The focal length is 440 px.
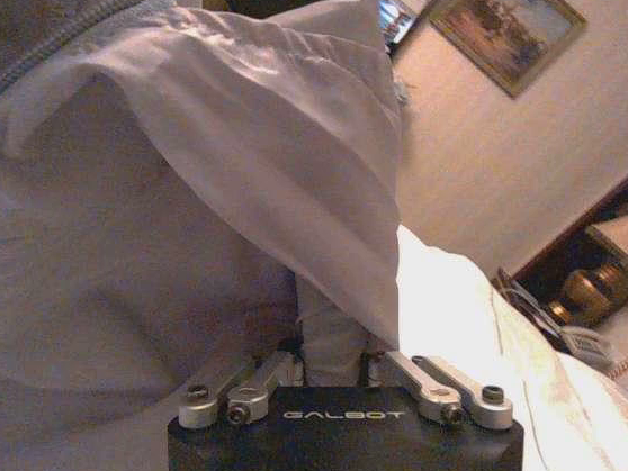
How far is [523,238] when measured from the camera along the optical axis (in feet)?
11.427

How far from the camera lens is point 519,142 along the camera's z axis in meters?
3.290

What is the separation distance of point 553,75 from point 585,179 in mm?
793

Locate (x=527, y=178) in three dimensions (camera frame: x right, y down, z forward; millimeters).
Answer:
(1614, -434, 3351)

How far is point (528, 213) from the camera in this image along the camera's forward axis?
341.9 centimetres

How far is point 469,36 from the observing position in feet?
10.351

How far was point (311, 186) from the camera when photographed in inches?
5.15

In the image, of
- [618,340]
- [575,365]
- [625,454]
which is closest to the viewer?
[625,454]

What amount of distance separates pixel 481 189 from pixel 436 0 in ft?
4.611

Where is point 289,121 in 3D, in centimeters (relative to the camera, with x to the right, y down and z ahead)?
(-0.7, -3.2, 12.4)

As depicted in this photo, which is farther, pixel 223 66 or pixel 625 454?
pixel 625 454

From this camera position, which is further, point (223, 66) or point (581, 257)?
point (581, 257)

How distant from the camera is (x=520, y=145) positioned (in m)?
3.296

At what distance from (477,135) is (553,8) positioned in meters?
0.931

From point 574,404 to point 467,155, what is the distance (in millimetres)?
2555

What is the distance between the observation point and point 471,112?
10.837ft

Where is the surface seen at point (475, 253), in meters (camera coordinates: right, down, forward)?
(1.307, 0.147, 3.576)

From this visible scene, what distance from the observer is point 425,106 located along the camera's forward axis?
3355 millimetres

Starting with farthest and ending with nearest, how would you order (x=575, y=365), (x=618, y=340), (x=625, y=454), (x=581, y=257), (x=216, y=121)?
(x=581, y=257)
(x=618, y=340)
(x=575, y=365)
(x=625, y=454)
(x=216, y=121)

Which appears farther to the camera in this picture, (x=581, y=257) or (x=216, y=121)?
(x=581, y=257)

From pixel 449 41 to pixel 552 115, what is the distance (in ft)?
2.987

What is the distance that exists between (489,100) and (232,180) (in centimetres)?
352.9

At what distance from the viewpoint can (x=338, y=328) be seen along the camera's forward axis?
0.489 feet
